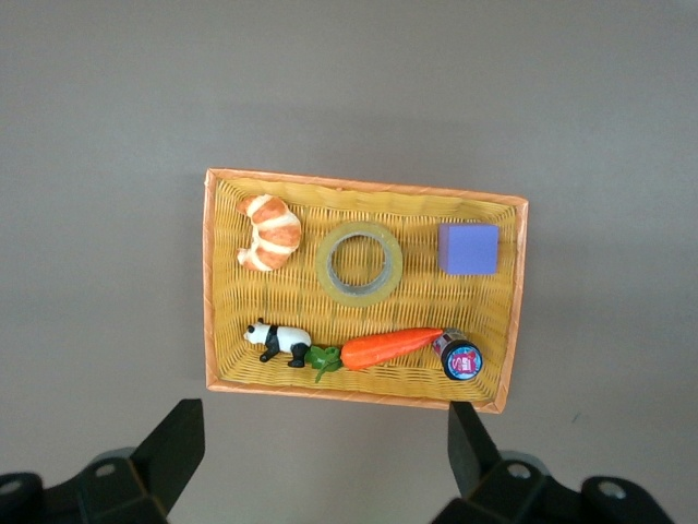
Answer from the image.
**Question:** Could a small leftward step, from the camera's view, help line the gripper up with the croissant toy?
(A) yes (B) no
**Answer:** (A) yes

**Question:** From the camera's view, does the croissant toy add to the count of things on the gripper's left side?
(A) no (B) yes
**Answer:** (B) yes

